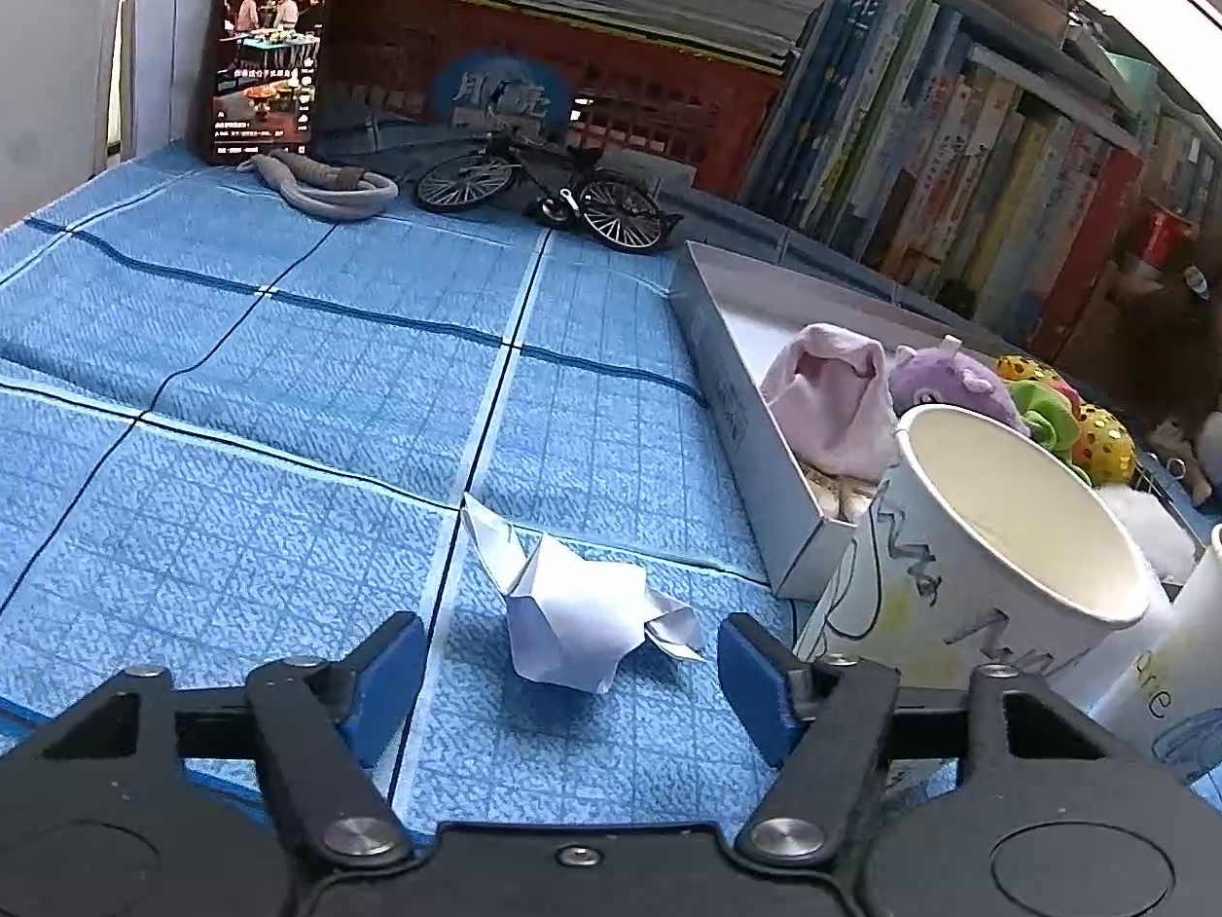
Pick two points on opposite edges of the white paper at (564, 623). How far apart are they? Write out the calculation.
Actual size ≈ 3.2 cm
Edge pixels: (541, 681), (591, 561)
Apparent size = √((591 - 541)² + (681 - 561)²) = 130 px
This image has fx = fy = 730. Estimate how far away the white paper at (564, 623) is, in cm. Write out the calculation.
Depth = focal length × actual size / apparent size = 730 × 3.2 / 130 = 18.0 cm
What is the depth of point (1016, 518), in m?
0.17
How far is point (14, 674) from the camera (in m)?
0.13
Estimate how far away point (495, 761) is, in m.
0.16
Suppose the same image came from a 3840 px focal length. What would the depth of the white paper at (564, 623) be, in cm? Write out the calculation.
Depth = focal length × actual size / apparent size = 3840 × 3.2 / 130 = 94.5 cm
